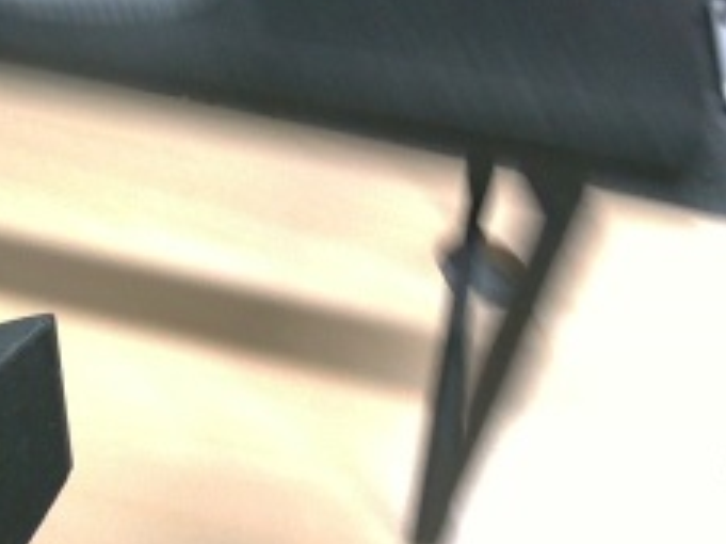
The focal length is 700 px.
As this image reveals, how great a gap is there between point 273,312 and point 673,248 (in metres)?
0.239

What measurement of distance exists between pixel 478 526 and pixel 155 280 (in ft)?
0.686

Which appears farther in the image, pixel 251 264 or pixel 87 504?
pixel 251 264

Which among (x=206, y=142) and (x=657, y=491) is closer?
(x=657, y=491)

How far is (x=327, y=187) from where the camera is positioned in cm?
43.4

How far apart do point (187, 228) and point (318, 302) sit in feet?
0.307

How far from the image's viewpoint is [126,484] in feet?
0.982

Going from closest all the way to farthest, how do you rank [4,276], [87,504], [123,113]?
[87,504] → [4,276] → [123,113]

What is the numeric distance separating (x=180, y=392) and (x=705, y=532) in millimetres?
245

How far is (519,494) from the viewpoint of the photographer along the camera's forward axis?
31.1 centimetres

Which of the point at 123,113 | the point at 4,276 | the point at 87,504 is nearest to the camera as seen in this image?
the point at 87,504

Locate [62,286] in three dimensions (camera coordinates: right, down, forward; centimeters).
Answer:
(-16.3, 0.8, 37.0)

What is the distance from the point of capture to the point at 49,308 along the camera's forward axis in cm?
35.9

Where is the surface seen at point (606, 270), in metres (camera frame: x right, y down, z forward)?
(0.138, -0.001, 0.403)

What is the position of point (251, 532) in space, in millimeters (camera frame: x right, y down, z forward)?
(-48, 110, 290)

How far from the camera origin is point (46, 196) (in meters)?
0.414

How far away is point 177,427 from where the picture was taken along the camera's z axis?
32.0 centimetres

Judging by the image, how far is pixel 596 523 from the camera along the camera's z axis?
305mm

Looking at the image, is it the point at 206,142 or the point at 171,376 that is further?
the point at 206,142

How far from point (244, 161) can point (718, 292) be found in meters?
0.291

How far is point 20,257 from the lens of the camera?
381 millimetres

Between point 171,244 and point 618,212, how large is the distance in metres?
0.271

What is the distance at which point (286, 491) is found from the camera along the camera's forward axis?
304 mm
